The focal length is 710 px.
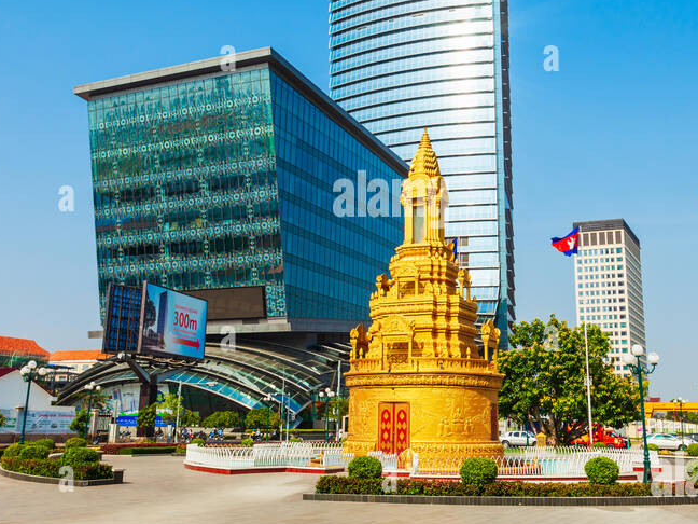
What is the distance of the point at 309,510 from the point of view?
21.3 m

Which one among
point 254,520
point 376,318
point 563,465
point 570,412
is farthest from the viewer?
point 570,412

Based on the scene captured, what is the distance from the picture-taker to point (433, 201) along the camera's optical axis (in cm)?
3640

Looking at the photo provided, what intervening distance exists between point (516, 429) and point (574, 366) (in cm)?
2755

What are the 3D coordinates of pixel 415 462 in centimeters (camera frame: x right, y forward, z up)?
(294, 3051, -865)

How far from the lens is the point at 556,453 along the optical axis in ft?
113

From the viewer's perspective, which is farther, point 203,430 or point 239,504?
point 203,430

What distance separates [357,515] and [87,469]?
13467 millimetres

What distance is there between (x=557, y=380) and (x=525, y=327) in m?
5.20

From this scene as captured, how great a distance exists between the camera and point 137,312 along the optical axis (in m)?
70.0

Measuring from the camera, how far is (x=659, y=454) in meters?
41.5

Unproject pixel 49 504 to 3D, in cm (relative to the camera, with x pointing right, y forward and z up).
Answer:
(-917, 2249, -746)

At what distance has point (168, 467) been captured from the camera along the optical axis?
40.6 metres

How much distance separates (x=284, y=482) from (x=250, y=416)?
42.2 meters

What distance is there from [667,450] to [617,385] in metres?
6.89

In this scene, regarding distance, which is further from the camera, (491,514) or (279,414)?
(279,414)

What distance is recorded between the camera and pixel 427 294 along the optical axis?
34635mm

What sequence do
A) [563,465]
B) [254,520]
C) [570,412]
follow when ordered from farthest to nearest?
[570,412] → [563,465] → [254,520]

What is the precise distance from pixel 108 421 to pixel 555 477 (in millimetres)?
62022

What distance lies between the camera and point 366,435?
1338 inches

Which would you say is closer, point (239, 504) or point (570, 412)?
point (239, 504)

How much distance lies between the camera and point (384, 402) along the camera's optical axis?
33.7 m

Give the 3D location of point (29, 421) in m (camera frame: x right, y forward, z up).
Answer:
(-27.36, 62.99, -13.73)
